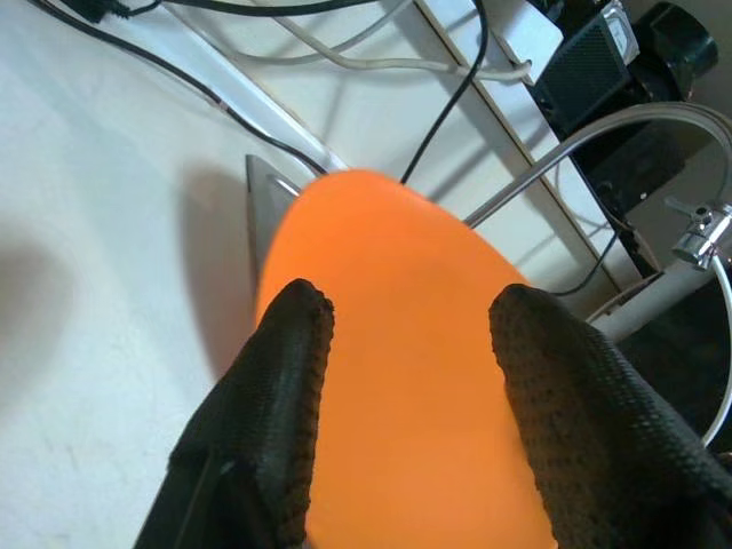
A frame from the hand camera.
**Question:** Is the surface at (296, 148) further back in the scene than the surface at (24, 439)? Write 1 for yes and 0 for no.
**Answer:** 1

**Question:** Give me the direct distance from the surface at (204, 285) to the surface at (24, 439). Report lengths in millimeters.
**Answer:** 122

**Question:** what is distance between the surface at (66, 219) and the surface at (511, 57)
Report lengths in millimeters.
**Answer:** 429

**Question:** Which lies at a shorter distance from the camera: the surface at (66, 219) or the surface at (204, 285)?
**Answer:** surface at (66, 219)

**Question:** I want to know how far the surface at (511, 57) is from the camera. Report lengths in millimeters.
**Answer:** 463

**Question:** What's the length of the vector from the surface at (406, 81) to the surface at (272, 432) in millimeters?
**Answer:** 494

